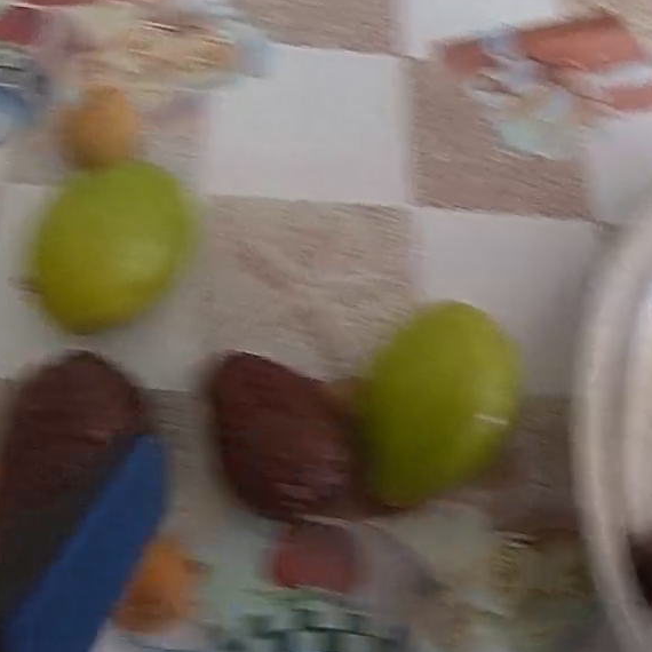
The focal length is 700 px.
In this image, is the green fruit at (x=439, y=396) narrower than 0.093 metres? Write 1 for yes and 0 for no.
1
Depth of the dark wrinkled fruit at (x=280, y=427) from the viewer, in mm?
150 millimetres or so.
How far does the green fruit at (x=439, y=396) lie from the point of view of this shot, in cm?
Approximately 16 centimetres.
